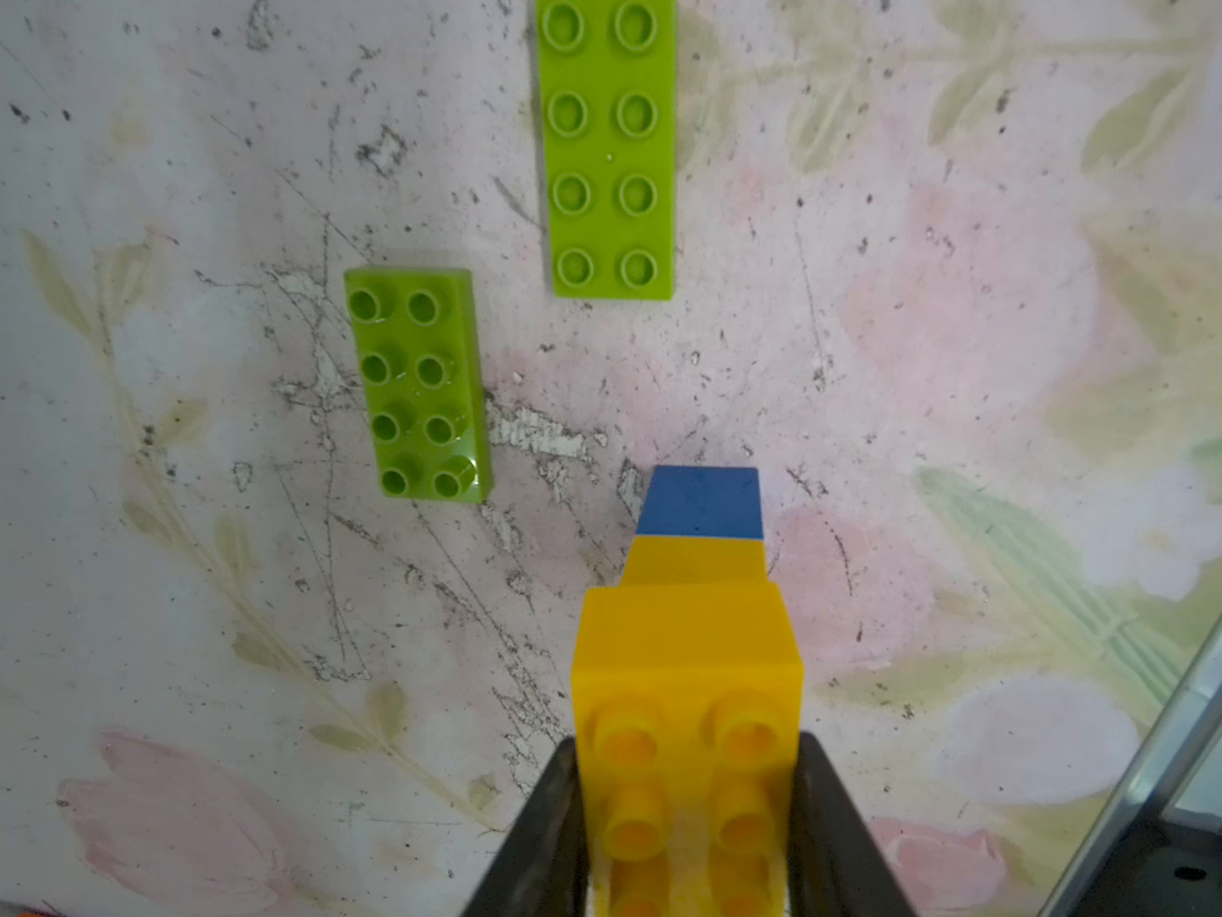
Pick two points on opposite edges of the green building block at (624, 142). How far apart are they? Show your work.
Physical span ≈ 3.2 cm
Edges: (544, 144), (674, 142)
Apparent span = √((674 − 544)² + (144 − 142)²) = 130 px
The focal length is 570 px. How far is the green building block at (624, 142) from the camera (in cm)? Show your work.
Depth = focal length × physical span / apparent span = 570 × 3.2 / 130 = 14.0 cm
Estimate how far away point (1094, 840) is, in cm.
21.7
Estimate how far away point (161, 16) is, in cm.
14.3
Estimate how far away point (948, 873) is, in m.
0.229
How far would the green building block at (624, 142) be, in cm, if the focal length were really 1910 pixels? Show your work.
Depth = focal length × physical span / apparent span = 1910 × 3.2 / 130 = 47.0 cm
